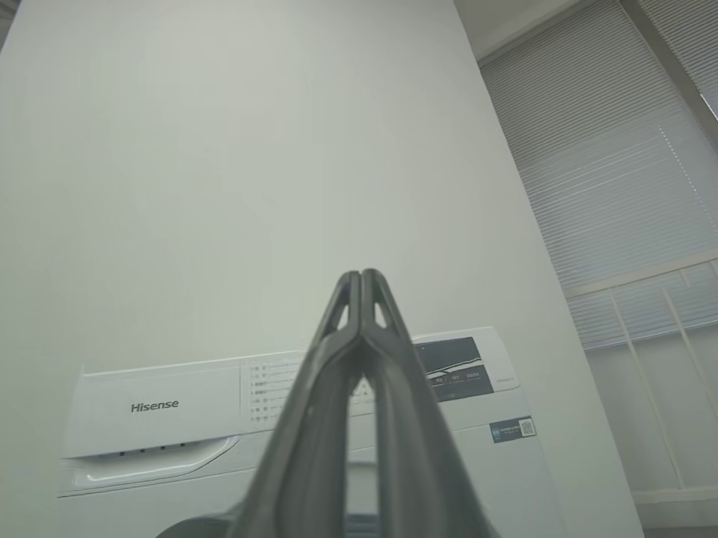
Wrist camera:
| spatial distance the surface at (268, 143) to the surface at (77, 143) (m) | 0.60 |
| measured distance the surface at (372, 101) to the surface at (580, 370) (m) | 1.30 |
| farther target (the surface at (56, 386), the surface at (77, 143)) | surface at (77, 143) |
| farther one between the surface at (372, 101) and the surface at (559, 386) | surface at (372, 101) |
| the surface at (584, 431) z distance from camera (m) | 1.17 |
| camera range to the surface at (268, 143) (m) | 1.32 |
